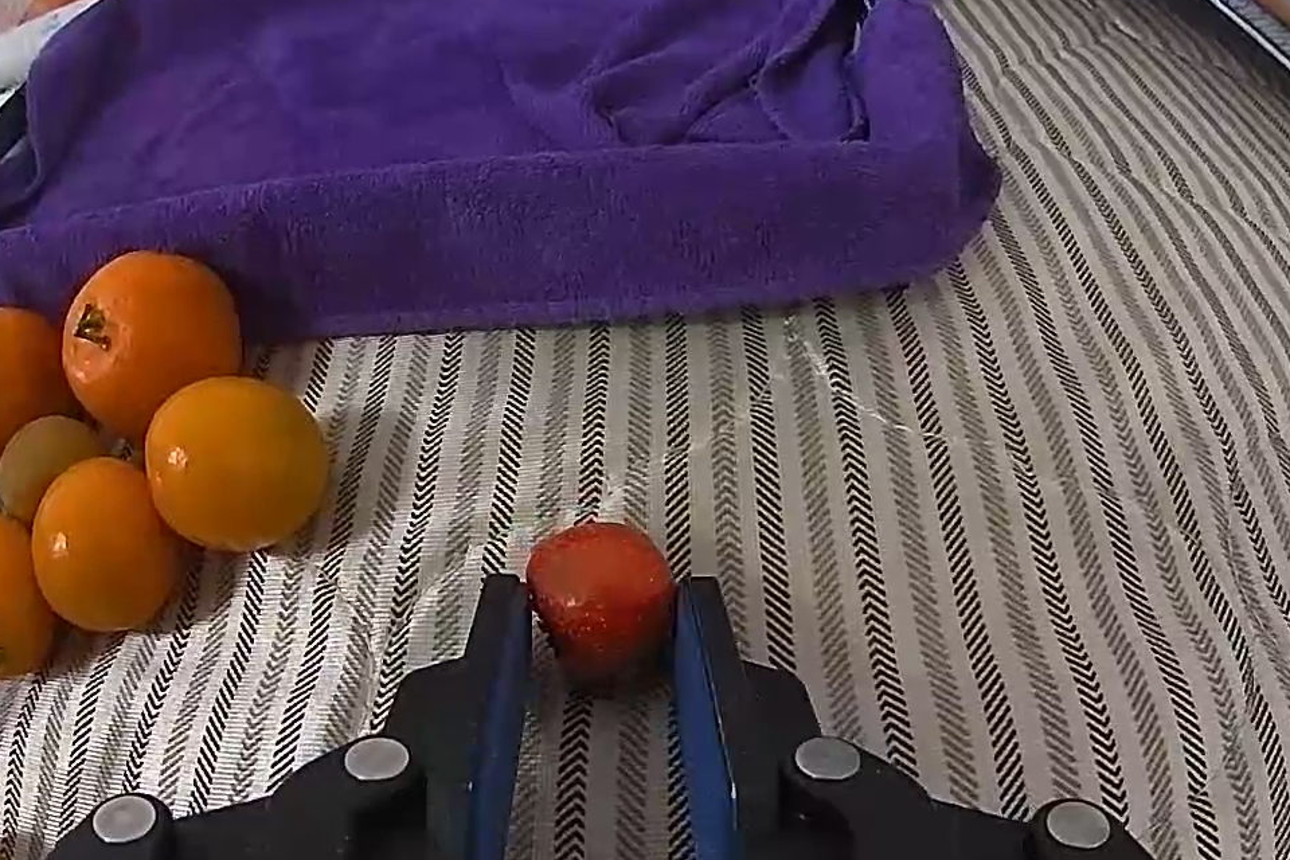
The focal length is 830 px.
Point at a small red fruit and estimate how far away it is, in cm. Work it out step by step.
Pixel: (602, 589)
Edges: (571, 527), (642, 673)
Span in the image = √((642 − 571)² + (673 − 527)²) = 162 px
Actual span ≈ 2.4 cm
Distance from the camera = focal length × actual span / span in the image = 830 × 2.4 / 162 = 12.3 cm
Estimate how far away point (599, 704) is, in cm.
12.0
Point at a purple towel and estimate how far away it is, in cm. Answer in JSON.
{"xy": [633, 97], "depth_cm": 21.3}
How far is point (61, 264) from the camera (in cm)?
17.9
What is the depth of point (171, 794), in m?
0.116
